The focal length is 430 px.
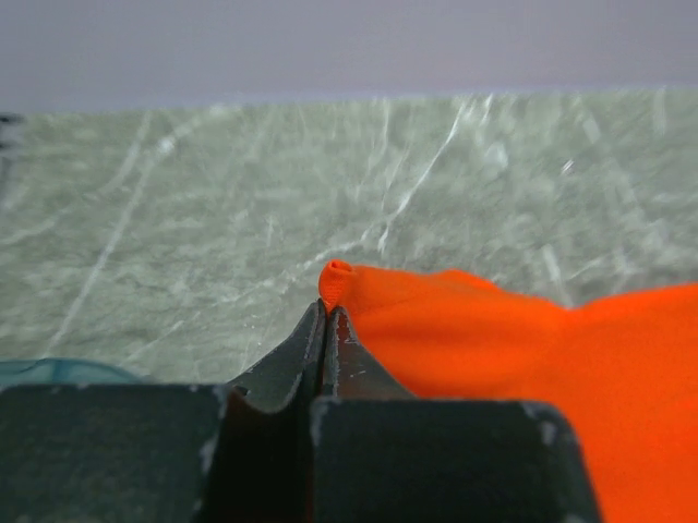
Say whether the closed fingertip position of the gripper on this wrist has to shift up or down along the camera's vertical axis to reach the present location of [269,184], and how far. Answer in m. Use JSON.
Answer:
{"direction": "up", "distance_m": 0.088}

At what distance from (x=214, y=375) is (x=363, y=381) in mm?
262

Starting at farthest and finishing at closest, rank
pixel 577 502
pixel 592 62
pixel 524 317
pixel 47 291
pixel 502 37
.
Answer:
1. pixel 592 62
2. pixel 502 37
3. pixel 47 291
4. pixel 524 317
5. pixel 577 502

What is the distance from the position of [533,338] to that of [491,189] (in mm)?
169

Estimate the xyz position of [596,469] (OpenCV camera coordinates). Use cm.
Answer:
(13.9, 11.5, 23.6)

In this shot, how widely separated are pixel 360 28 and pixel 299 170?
128mm

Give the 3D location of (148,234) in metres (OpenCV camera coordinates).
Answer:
(-0.166, -0.025, 0.356)

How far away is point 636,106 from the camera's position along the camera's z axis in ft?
1.389

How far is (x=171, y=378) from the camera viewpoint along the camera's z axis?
314 millimetres

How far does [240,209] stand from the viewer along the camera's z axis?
36.7cm

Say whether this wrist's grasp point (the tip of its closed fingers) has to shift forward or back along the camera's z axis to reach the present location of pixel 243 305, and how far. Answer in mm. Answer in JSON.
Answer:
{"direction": "forward", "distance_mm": 187}

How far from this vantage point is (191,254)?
0.351 m

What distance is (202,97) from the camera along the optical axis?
0.410 m

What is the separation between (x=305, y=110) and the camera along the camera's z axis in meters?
0.408

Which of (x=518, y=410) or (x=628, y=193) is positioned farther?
(x=628, y=193)

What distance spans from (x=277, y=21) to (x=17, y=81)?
23.9 centimetres

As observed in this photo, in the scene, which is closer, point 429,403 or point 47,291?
point 429,403

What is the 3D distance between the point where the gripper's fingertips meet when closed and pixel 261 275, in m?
0.207

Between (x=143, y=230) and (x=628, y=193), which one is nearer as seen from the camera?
(x=143, y=230)

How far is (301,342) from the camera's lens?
0.351 ft

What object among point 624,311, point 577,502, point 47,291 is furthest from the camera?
point 47,291

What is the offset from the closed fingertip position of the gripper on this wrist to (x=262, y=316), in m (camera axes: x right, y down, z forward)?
(-0.060, 0.023, 0.184)

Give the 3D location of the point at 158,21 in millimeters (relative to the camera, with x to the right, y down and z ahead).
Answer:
(-148, -191, 332)

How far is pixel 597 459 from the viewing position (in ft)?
0.776

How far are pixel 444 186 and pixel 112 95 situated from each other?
12.63 inches

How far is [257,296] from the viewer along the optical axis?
33.9 centimetres

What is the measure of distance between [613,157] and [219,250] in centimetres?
37.1
